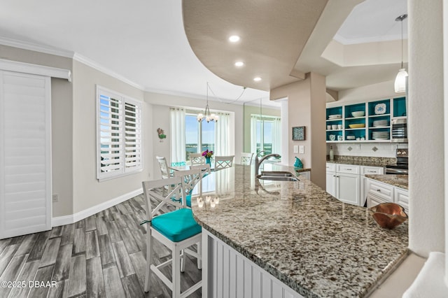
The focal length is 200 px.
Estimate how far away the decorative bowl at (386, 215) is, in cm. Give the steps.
Opposite edges: (375, 221), (402, 207)
Real size ≈ 13.7 cm
Apparent size = √((402 - 375)² + (221 - 207)²) = 30 px
Distance from the camera = focal length · real size / apparent size = 200 · 13.7 / 30 = 91.3 cm
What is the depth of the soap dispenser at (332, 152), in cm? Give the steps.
Opposite edges: (331, 145), (331, 160)
Real size ≈ 35.9 cm
Apparent size = 160 - 145 = 15 px
Distance from the camera = focal length · real size / apparent size = 200 · 35.9 / 15 = 478.7 cm
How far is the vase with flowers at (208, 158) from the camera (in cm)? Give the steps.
Opposite edges: (207, 149), (207, 164)
Real size ≈ 30.8 cm
Apparent size = 164 - 149 = 15 px
Distance from the camera = focal length · real size / apparent size = 200 · 30.8 / 15 = 410.7 cm
